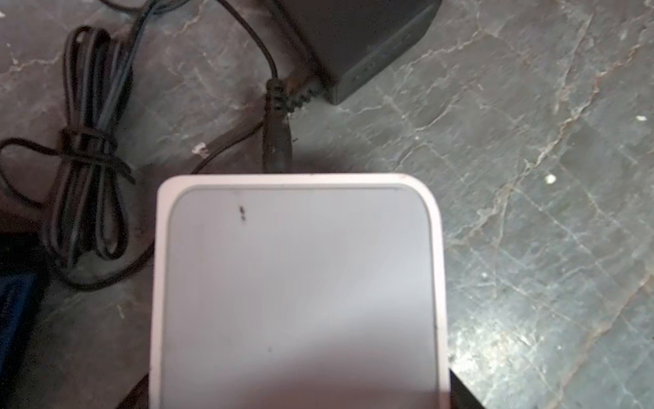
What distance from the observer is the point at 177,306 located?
82 millimetres

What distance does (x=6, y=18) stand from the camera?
104 mm

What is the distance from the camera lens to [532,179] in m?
0.122

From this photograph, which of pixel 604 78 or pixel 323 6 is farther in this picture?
pixel 604 78

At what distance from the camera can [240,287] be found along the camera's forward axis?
0.276ft

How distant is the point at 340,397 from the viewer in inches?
3.34

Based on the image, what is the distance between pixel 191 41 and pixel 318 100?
0.152 ft

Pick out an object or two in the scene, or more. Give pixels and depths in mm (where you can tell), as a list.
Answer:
- switch [296,340]: 85 mm
- black barrel plug [277,146]

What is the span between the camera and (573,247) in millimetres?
122

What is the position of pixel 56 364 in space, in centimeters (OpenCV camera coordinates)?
(-8.0, 4.4, 9.9)

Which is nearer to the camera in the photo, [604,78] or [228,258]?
[228,258]

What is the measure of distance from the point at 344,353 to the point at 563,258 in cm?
8.1

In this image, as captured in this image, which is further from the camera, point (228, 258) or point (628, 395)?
point (628, 395)

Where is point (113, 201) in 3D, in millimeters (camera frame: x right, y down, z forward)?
(-63, -1, 98)

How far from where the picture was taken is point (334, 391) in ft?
0.278

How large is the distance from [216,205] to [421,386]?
0.063 meters

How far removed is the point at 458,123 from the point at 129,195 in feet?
0.356

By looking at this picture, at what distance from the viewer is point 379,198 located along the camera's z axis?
89 millimetres
